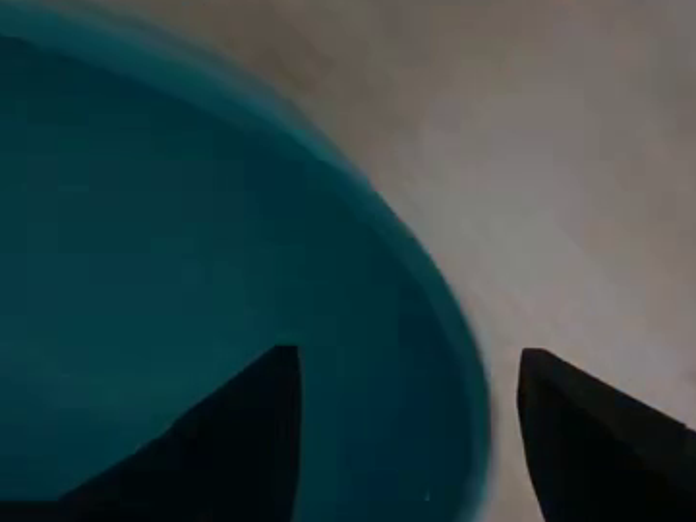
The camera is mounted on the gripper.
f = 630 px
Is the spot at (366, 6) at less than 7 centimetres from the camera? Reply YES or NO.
NO

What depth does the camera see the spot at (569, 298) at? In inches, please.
7.0 inches

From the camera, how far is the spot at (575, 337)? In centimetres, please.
18.8 centimetres

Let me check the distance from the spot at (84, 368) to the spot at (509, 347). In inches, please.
4.8 inches

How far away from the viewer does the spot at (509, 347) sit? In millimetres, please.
187 millimetres

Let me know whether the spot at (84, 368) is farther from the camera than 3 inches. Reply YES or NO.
YES

